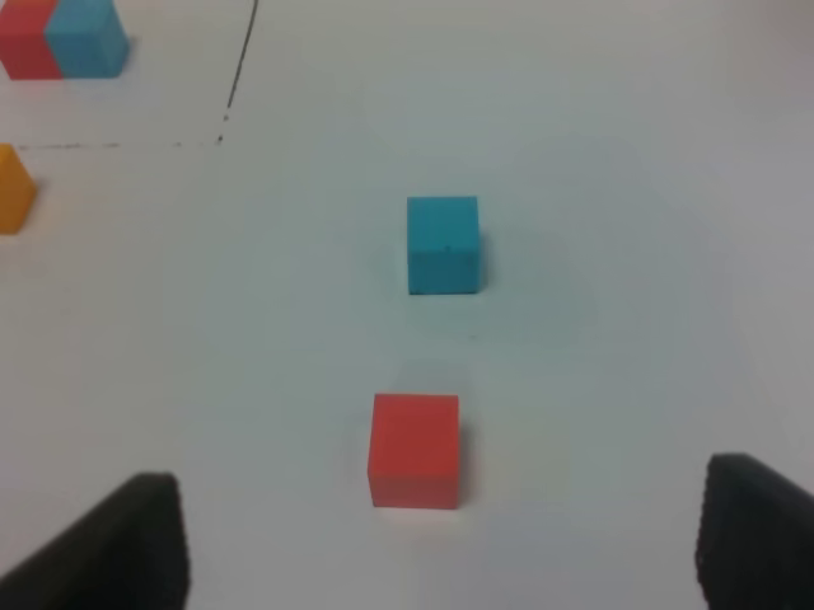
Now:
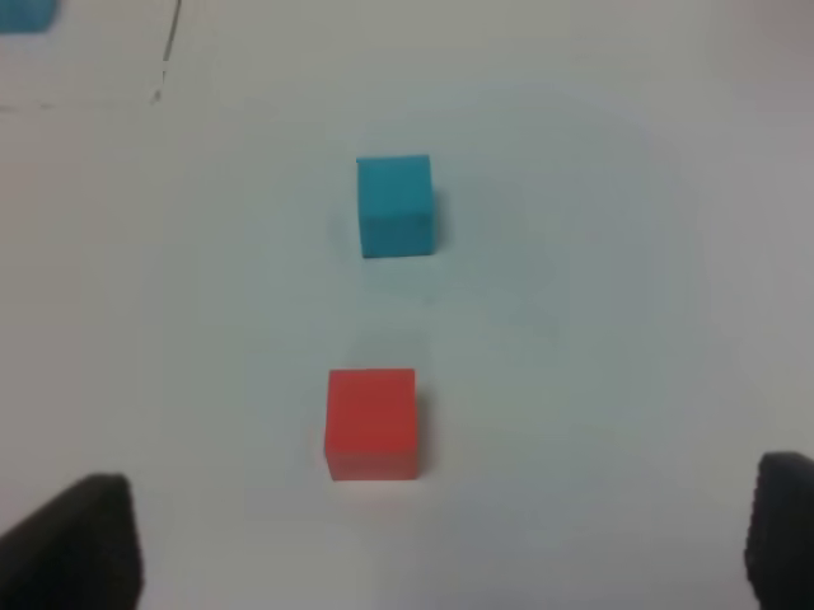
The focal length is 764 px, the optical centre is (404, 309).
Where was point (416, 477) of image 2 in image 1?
[458, 506]
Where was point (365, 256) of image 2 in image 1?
[412, 292]
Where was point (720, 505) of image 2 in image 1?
hidden
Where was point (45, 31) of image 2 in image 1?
[118, 76]
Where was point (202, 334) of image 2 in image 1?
[252, 359]
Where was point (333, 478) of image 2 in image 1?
[375, 504]
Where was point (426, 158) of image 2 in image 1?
[474, 199]
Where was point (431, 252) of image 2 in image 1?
[477, 291]
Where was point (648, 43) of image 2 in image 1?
[689, 105]
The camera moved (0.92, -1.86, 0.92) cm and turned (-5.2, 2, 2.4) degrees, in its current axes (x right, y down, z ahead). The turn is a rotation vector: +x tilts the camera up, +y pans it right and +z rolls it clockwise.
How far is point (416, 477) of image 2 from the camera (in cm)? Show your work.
Match in image 1: (458, 506)
Lens distortion: small
Without the rotation = (458, 506) rotated by (5.2, -2, -2.4) degrees = (437, 431)
Shift in y = 431 − 477 = -46 px
Pixels from centre = 431 − 309 = 122 px
Depth = (focal length × move down − pixels from centre × move ahead) ÷ shift = (764 × (-1.86) − 122 × 0.92) ÷ (-46) = (-1421.04 − 112.24) ÷ (-46) = -1533.28 ÷ (-46) = 33.3 cm
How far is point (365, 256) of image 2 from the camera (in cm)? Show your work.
Match in image 1: (412, 292)
Lens distortion: small
Without the rotation = (412, 292) rotated by (5.2, -2, -2.4) degrees = (383, 223)
Shift in y = 223 − 256 = -33 px
Pixels from centre = 223 − 309 = -86 px
Depth = (focal length × move down − pixels from centre × move ahead) ÷ shift = (764 × (-1.86) − (-86) × 0.92) ÷ (-33) = (-1421.04 − (-79.12)) ÷ (-33) = -1341.92 ÷ (-33) = 40.7 cm
